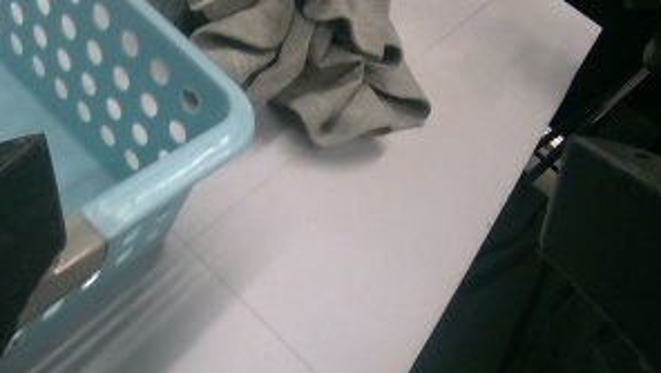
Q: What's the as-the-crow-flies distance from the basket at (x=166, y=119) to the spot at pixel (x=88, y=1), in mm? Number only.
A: 49
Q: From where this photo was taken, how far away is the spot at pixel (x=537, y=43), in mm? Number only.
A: 491
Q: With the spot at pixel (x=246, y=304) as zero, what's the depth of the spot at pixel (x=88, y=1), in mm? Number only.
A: -39
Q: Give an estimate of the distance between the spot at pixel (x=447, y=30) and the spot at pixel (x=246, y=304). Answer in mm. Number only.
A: 322
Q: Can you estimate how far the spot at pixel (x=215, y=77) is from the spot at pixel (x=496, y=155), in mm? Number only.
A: 252
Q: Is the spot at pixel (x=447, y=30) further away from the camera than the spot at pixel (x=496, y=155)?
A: Yes
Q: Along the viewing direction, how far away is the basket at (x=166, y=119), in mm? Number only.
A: 165
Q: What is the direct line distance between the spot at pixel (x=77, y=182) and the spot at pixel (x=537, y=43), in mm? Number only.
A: 445
